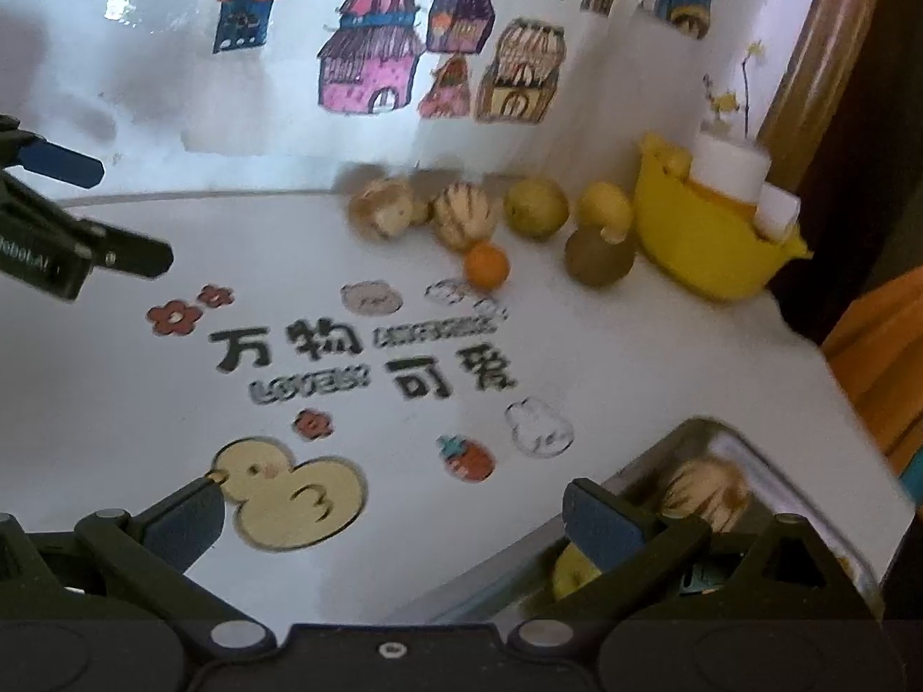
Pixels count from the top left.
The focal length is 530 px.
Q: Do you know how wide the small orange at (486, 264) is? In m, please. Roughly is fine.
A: For the small orange at (486, 264), the width is 0.03 metres.
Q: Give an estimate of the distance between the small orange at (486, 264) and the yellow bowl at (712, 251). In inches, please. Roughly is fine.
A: The straight-line distance between the small orange at (486, 264) and the yellow bowl at (712, 251) is 9 inches.
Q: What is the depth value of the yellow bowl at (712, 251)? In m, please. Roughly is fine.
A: The distance between the lens and the yellow bowl at (712, 251) is 0.41 metres.
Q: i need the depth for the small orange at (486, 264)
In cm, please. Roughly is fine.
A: The small orange at (486, 264) is at a depth of 36 centimetres.
